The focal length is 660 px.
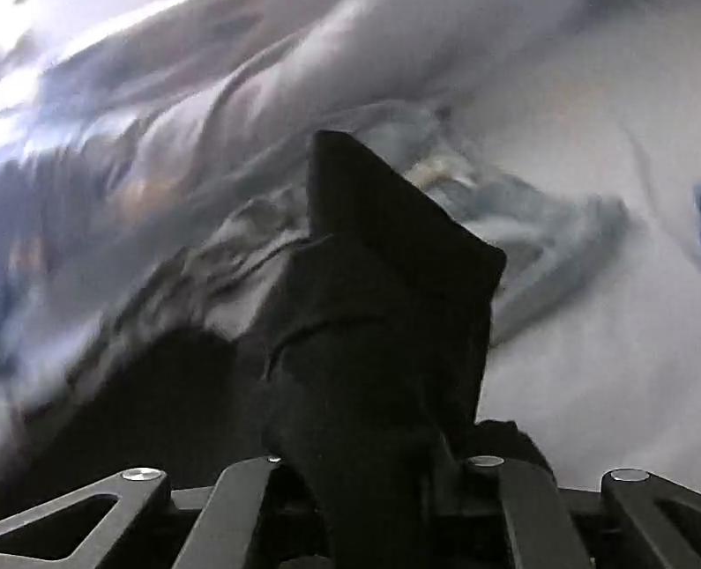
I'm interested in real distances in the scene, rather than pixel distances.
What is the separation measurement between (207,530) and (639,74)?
73.4cm

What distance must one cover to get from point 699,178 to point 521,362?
22.0cm

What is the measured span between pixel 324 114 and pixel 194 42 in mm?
321

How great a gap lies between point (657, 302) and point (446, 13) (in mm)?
530

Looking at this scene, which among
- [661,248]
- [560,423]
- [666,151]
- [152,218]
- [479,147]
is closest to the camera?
[560,423]

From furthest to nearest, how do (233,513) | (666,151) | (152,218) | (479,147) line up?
1. (152,218)
2. (479,147)
3. (666,151)
4. (233,513)

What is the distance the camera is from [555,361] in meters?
0.389

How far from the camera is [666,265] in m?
0.406

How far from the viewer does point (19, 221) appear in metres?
0.878

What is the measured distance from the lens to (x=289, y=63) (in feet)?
2.595

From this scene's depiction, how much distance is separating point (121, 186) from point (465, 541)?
0.832 m

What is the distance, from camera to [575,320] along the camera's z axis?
1.340 ft

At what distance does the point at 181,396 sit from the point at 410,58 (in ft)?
1.701

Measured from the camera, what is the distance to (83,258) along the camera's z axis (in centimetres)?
84.9

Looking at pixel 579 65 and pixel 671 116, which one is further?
pixel 579 65

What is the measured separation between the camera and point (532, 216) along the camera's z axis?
19.79 inches

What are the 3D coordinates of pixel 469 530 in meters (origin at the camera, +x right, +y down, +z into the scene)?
(0.016, 0.033, 0.084)

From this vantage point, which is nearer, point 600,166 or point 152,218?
point 600,166

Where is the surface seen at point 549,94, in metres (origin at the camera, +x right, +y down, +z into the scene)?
(0.232, -0.223, 0.733)

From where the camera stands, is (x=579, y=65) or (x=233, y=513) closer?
(x=233, y=513)

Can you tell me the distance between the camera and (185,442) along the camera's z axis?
0.427 m

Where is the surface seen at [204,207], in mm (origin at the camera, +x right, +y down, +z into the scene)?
(-179, -94, 796)

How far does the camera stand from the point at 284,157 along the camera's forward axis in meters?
0.778
